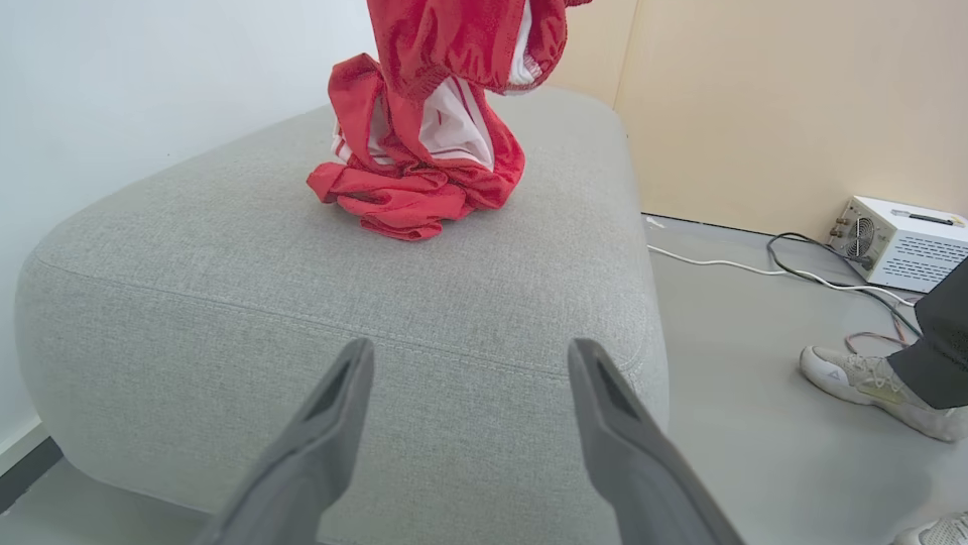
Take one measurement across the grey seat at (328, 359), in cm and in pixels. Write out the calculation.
Real size ≈ 53.8 cm
Edges: (26, 386), (663, 330)
Apparent size = √((663 − 26)² + (386 − 330)²) = 639 px
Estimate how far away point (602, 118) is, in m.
0.893
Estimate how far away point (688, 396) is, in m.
0.824
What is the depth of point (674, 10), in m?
1.204
